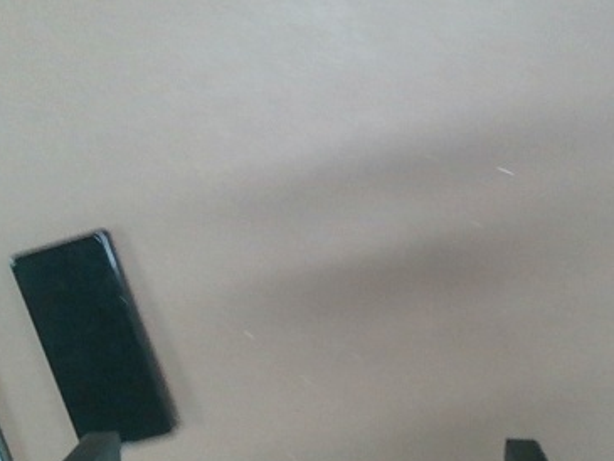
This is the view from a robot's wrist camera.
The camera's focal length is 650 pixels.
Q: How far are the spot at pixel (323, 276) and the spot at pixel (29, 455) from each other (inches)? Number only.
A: 10.5
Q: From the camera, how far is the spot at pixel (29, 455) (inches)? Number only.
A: 20.3
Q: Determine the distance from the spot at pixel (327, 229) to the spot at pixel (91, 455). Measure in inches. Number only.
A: 12.8
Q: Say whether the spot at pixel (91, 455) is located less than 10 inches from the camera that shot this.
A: Yes.
